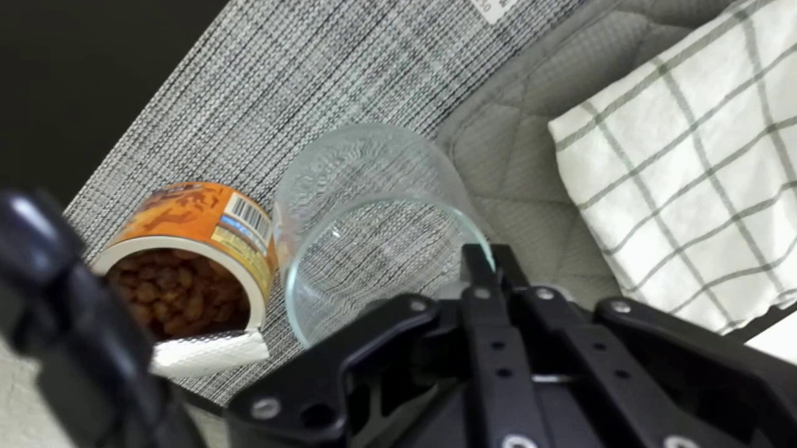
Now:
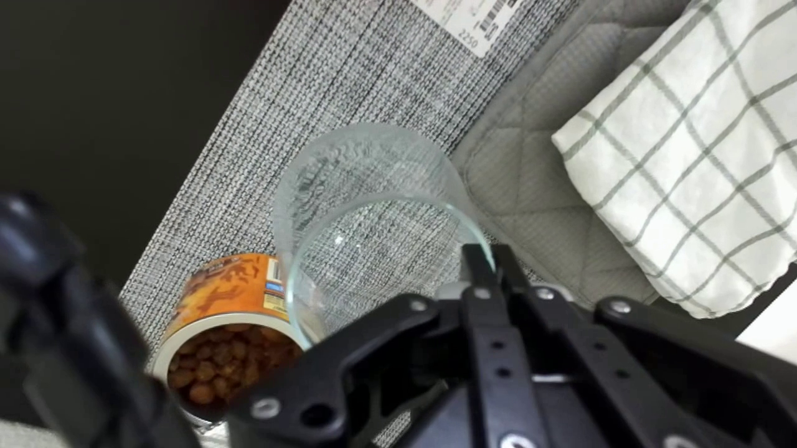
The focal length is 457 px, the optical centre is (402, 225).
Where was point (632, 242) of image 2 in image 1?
[612, 251]
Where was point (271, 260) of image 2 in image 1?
[235, 195]
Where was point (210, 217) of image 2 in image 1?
[178, 137]
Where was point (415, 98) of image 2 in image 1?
[413, 54]
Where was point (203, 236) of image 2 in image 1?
[168, 156]
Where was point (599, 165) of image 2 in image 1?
[591, 163]
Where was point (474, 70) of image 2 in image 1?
[481, 36]
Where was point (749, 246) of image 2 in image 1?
[733, 279]
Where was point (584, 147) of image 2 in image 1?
[579, 140]
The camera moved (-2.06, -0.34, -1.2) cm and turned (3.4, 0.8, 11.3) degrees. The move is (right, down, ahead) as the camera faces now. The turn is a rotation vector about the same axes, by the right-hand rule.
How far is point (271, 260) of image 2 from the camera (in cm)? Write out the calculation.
Same point in image 1: (235, 195)
Lens distortion: small
Without the rotation = (235, 195) rotated by (-3.4, -0.8, -11.3) degrees = (228, 256)
Disparity in x = 228 - 271 = -43 px
Pixels from centre = 228 - 402 = -174 px
Depth = (focal length * move right - pixels from centre * move ahead) / disparity = (457 * (-2.06) - (-174) * (-1.2)) / (-43) = (-941.42 - 208.8) / (-43) = -1150.22 / (-43) = 26.7 cm
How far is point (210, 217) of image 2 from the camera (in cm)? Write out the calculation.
Same point in image 1: (178, 137)
Lens distortion: small
Without the rotation = (178, 137) rotated by (-3.4, -0.8, -11.3) degrees = (161, 210)
Disparity in x = 161 - 210 = -49 px
Pixels from centre = 161 - 402 = -241 px
Depth = (focal length * move right - pixels from centre * move ahead) / disparity = (457 * (-2.06) - (-241) * (-1.2)) / (-49) = (-941.42 - 289.2) / (-49) = -1230.62 / (-49) = 25.1 cm
